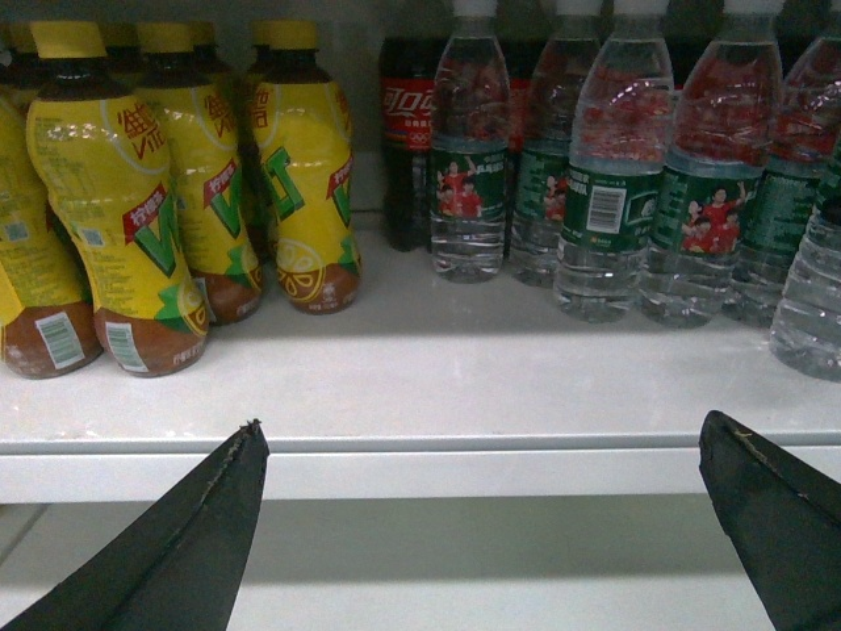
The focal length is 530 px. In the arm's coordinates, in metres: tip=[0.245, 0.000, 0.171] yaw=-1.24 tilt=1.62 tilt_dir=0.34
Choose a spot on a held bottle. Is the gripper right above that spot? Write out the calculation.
Held bottle: at (808, 296)
Spot straight below the gripper: below the picture
Gap right in the picture ≈ 0.229 m
Gap up in the picture ≈ 0.225 m
Picture right, in the arm's axes = (cos(yaw), sin(yaw)) = (cos(-1.24), sin(-1.24)) = (0.325, -0.946)
Picture up, in the arm's axes = (-sin(yaw), cos(yaw)) = (0.946, 0.325)
Move = gap right × picture right + gap up × picture up = 0.229 × (0.325, -0.946) + 0.225 × (0.946, 0.325) = (0.287, -0.144) m
Target = tip + move = (0.245, 0.000) + (0.287, -0.144) = (0.532, -0.144) m
Distance to move = √(0.287² + (-0.144)²) = 0.321 m
Lined up (within 0.02 m)? 0.321 ≥ 0.02, so no
